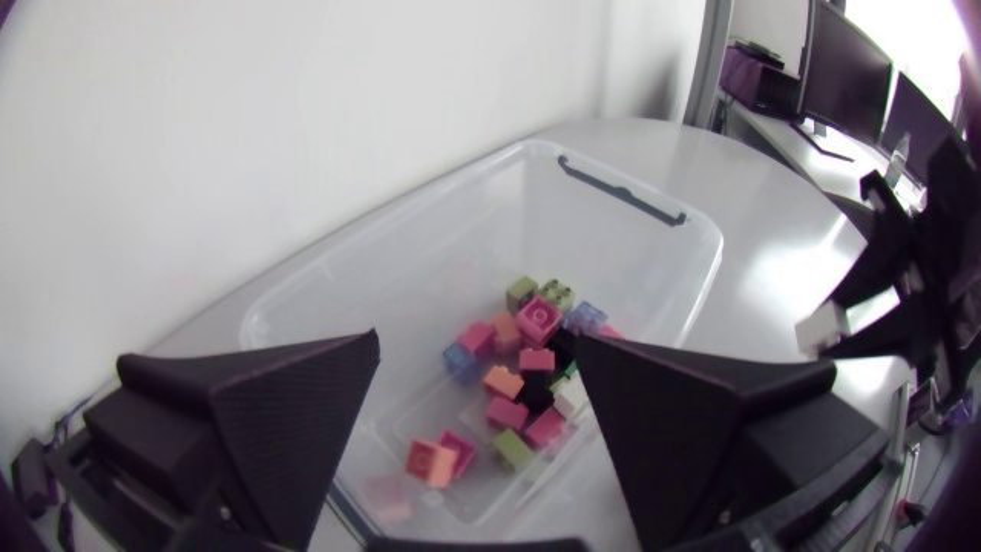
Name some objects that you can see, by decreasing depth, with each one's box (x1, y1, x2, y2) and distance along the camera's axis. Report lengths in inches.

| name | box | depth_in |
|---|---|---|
| green toy brick | [506, 276, 538, 316] | 14.0 |
| green toy brick | [538, 279, 575, 314] | 13.1 |
| blue toy brick | [563, 302, 607, 334] | 12.6 |
| pink toy brick | [515, 297, 561, 347] | 12.5 |
| pink toy brick | [457, 322, 495, 357] | 12.5 |
| pink toy brick | [490, 311, 523, 356] | 12.4 |
| blue toy brick | [443, 343, 480, 385] | 11.9 |
| pink toy brick | [520, 348, 555, 373] | 11.8 |
| pink toy brick | [483, 365, 524, 400] | 11.3 |
| clear plastic bin | [241, 140, 722, 541] | 10.6 |
| pink toy brick | [486, 397, 529, 431] | 10.5 |
| pink toy brick | [524, 408, 564, 449] | 10.0 |
| pink toy brick | [438, 431, 477, 478] | 9.9 |
| green toy brick | [490, 429, 535, 471] | 9.6 |
| pink toy brick | [363, 475, 412, 523] | 9.5 |
| pink toy brick | [405, 440, 458, 488] | 8.6 |

